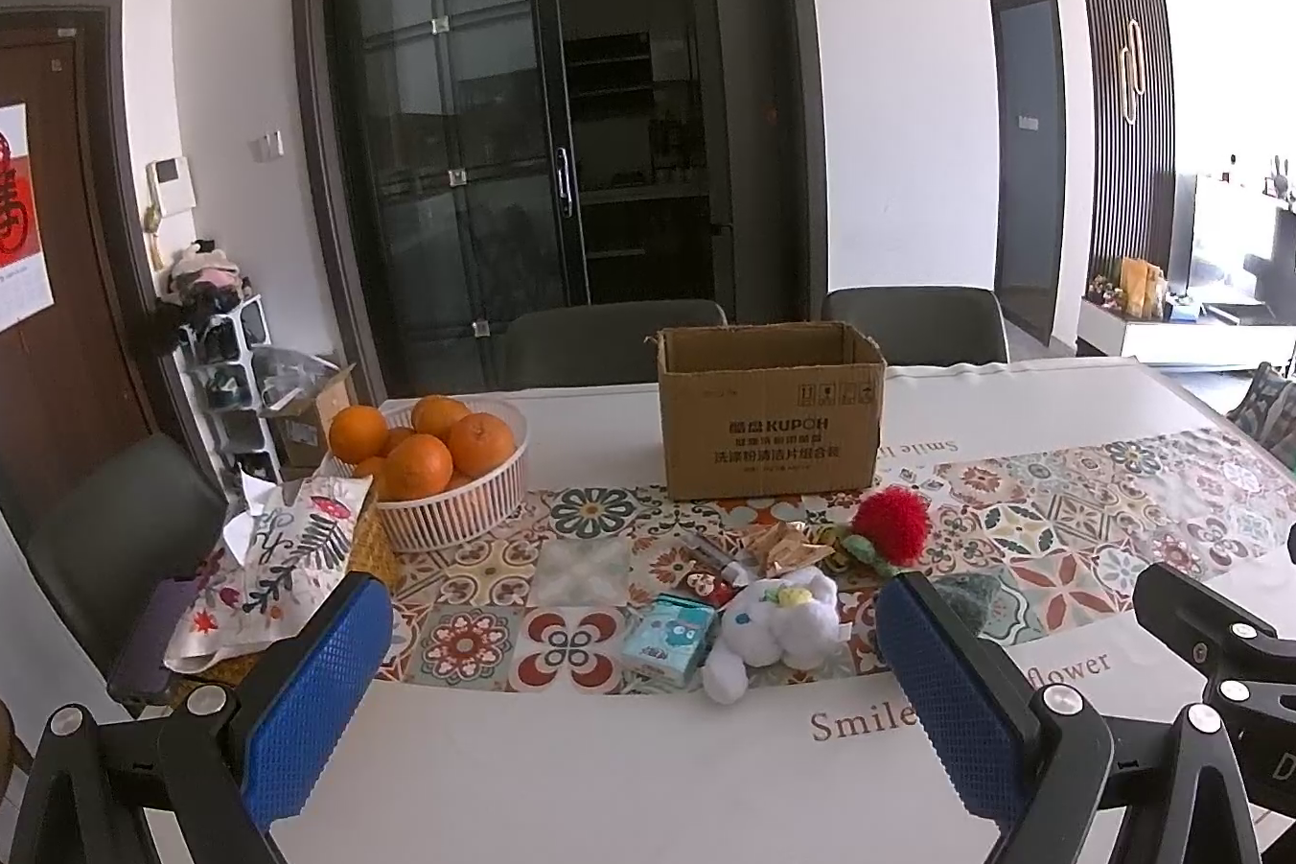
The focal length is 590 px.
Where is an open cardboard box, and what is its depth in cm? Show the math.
Location: (771, 421)
Edges: (660, 413), (883, 407)
Span in pixels = sqrt((883 - 660)^2 + (413 - 407)^2) = 223 px
True span: about 23.0 cm
Depth = focal length * true span / span in pixels = 590 * 23.0 / 223 = 60.9 cm
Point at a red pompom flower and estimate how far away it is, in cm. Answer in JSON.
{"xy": [892, 525], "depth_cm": 47.7}
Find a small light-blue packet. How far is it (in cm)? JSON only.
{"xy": [662, 632], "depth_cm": 43.6}
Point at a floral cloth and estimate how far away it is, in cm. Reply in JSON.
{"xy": [282, 572], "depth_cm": 33.9}
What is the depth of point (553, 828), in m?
0.313
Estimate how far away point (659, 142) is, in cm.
183.1
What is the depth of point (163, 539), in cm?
65.0
